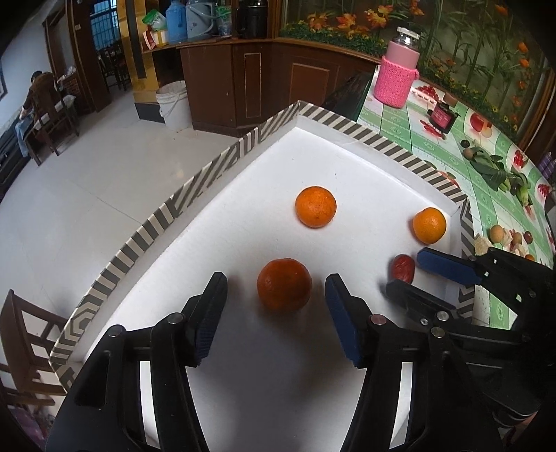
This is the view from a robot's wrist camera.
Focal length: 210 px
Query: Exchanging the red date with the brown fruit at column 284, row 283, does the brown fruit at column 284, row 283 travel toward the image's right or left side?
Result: Right.
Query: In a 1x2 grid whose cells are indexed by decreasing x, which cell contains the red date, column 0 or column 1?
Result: Column 0.
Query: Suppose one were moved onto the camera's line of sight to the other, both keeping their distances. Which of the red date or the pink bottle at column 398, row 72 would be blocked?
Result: The pink bottle.
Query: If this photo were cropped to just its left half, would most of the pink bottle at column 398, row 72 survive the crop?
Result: No.
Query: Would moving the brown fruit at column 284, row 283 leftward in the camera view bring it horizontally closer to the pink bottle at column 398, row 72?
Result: No.
